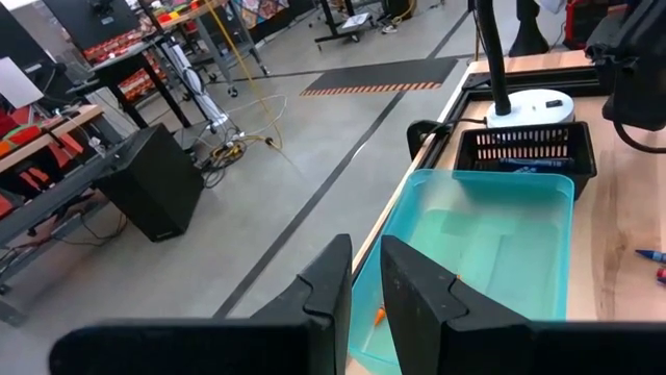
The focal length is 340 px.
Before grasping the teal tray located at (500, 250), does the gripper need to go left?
No.
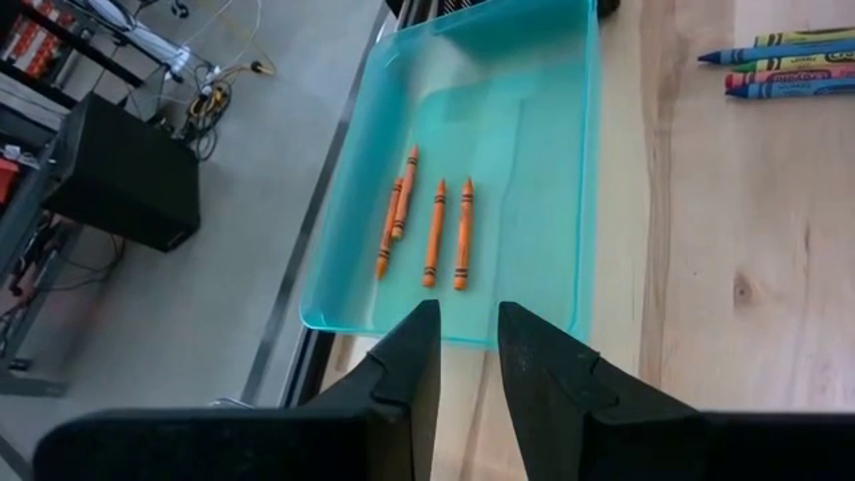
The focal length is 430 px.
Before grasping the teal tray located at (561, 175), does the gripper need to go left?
No.
